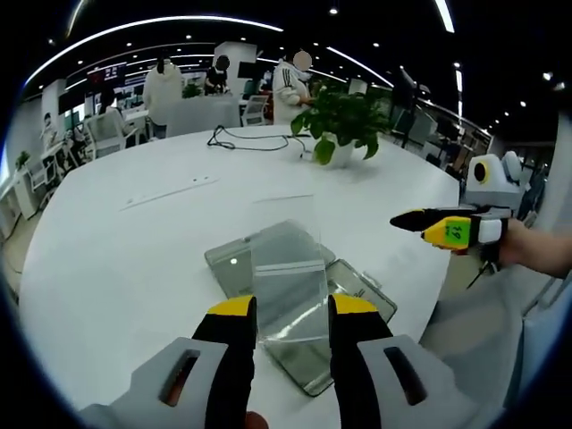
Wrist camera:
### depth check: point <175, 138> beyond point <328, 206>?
Yes

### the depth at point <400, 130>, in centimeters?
154.8

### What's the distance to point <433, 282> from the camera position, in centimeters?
28.7

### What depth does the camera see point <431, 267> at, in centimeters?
32.0

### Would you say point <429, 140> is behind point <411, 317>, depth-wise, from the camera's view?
Yes

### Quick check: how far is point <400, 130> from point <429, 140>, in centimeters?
354.7

